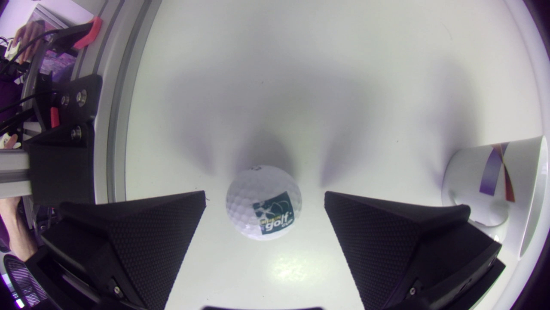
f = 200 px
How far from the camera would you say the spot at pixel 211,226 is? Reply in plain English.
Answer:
The spot at pixel 211,226 appears at a camera distance of 5.3 in.
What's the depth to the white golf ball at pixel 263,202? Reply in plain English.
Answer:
The range from the camera to the white golf ball at pixel 263,202 is 3.5 in.
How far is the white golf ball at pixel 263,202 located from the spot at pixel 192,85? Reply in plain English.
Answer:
In the real scene, the white golf ball at pixel 263,202 and the spot at pixel 192,85 are separated by 4.1 in, point to point.
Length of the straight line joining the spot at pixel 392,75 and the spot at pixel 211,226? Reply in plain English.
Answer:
Measured in 3D, the distance from the spot at pixel 392,75 to the spot at pixel 211,226 is 7.1 in.
